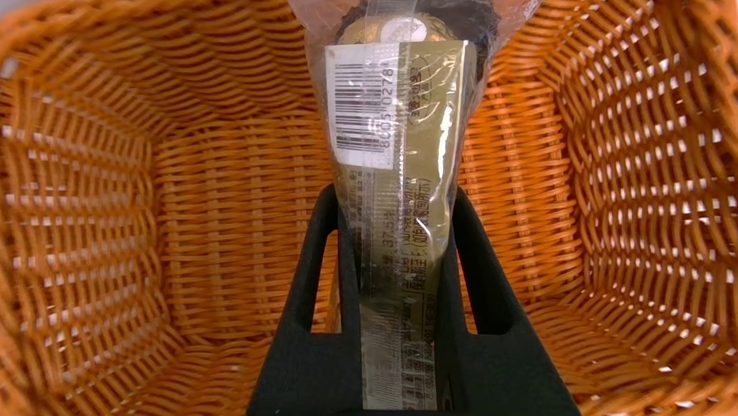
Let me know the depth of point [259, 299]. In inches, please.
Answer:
9.4 inches.
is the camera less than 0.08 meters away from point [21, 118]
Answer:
No.
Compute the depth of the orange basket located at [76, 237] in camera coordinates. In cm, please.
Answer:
19.5 centimeters.
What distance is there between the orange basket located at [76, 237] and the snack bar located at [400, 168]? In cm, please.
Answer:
17.6 centimeters.
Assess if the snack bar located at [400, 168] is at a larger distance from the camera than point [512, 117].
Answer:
No.
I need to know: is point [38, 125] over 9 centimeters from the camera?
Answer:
Yes.
